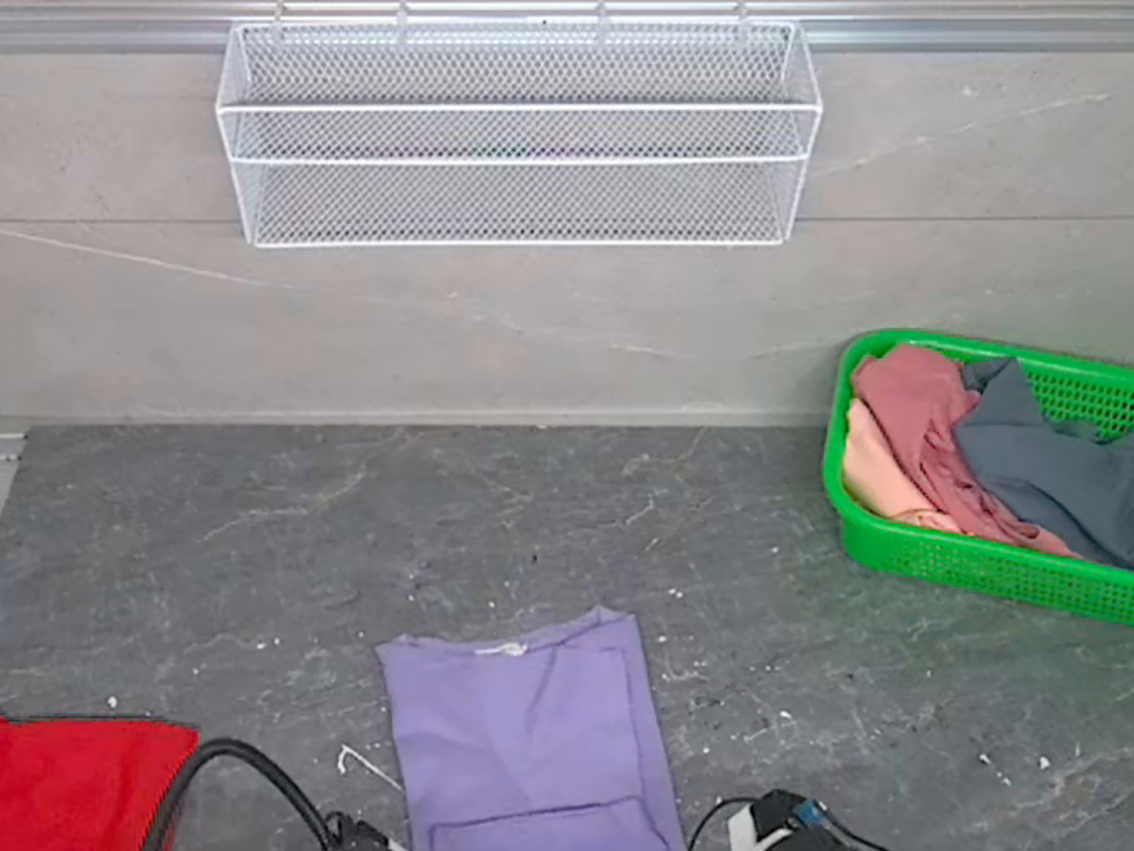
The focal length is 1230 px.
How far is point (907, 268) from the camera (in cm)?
112.2
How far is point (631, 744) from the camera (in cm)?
99.5
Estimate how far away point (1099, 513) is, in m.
1.07
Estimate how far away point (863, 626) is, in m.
1.08
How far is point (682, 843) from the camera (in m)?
0.94
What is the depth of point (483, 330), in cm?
117.8
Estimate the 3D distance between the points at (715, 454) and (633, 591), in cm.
19.2
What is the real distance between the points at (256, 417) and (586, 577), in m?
0.39
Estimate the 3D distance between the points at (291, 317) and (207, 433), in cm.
15.5
